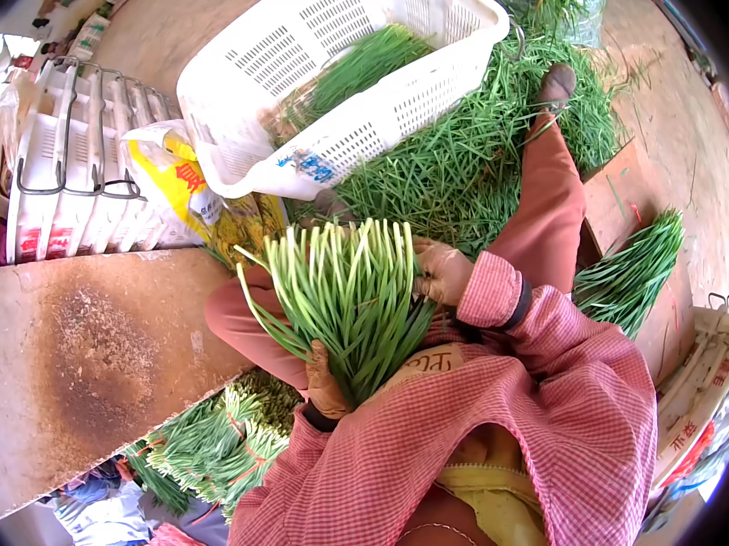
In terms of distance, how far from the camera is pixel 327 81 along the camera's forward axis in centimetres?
70.5

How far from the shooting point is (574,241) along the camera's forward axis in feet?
1.117

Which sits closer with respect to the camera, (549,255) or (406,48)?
(549,255)

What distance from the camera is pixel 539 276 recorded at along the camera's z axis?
365 mm

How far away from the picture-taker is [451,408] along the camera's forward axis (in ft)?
0.735

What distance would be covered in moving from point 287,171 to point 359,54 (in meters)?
0.503

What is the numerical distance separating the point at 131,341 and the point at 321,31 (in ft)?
3.039

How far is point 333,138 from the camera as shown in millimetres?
484

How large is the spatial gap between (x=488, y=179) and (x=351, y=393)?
0.547 metres

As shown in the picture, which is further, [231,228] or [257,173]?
[231,228]

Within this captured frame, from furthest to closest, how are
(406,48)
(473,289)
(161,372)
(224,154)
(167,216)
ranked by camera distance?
(406,48) > (224,154) > (167,216) > (161,372) > (473,289)

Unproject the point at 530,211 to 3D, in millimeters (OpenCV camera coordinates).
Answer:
(265, -98, 379)

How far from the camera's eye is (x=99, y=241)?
39.4cm

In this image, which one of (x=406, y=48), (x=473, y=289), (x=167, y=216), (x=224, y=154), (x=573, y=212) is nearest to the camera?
(x=473, y=289)

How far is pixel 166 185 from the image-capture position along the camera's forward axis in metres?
0.417

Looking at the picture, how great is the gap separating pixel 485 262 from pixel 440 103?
45.3cm

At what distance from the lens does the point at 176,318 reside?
0.508 metres

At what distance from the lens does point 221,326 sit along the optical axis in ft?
1.330

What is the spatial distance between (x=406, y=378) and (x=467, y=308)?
0.102m

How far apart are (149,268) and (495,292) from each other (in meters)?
0.692

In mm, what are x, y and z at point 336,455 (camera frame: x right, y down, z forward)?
(-21, 155, 200)

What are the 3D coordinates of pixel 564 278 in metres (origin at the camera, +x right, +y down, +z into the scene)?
(0.314, 0.007, 0.355)

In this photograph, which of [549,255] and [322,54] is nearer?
[549,255]
